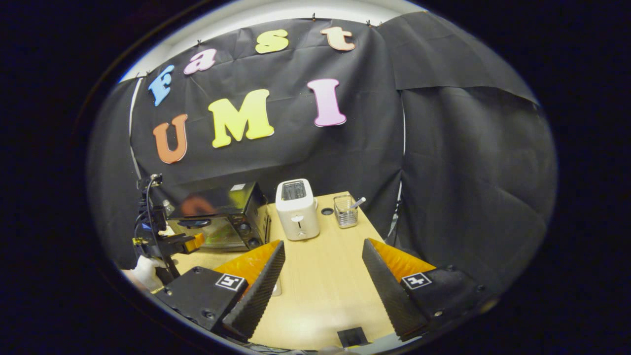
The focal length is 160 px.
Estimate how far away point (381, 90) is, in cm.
70.5
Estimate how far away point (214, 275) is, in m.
0.063
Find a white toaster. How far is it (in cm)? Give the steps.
Location: (297, 202)
Endpoints: (278, 212), (316, 206)
Size in the image = √((316 - 278)² + (212 - 206)²) = 38 px
Real size ≈ 11.1 cm
Depth = focal length · real size / size in the image = 160 · 11.1 / 38 = 46.7 cm
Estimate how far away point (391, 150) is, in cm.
85.0
